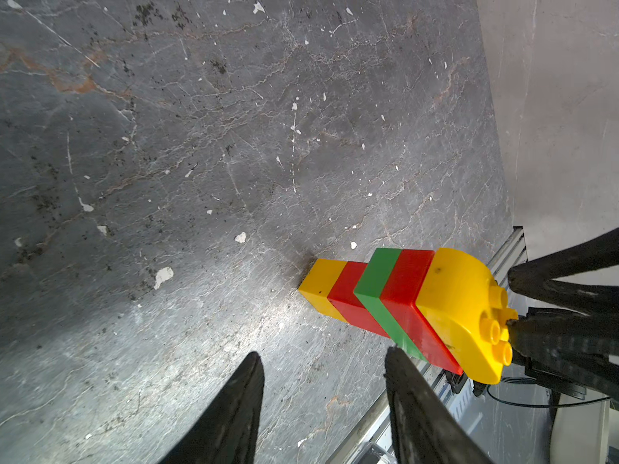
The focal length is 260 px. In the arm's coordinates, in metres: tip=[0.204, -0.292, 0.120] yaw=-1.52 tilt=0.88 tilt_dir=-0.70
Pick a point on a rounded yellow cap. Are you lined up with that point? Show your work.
Rounded yellow cap: at (457, 297)
Spot straight below the gripper: (227, 318)
Gap right in the picture ≈ 0.054 m
Gap up in the picture ≈ 0.021 m
Picture right, in the arm's axes = (cos(yaw), sin(yaw)) = (cos(-1.52), sin(-1.52)) = (0.051, -0.999)
Picture up, in the arm's axes = (-sin(yaw), cos(yaw)) = (0.999, 0.051)
Move = gap right × picture right + gap up × picture up = 0.054 × (0.051, -0.999) + 0.021 × (0.999, 0.051) = (0.024, -0.053) m
New position = tip + move = (0.204, -0.292) + (0.024, -0.053) = (0.228, -0.345) m
Distance to move = √(0.024² + (-0.053)²) = 0.058 m
Lined up (within 0.02 m)? 0.058 ≥ 0.02, so no
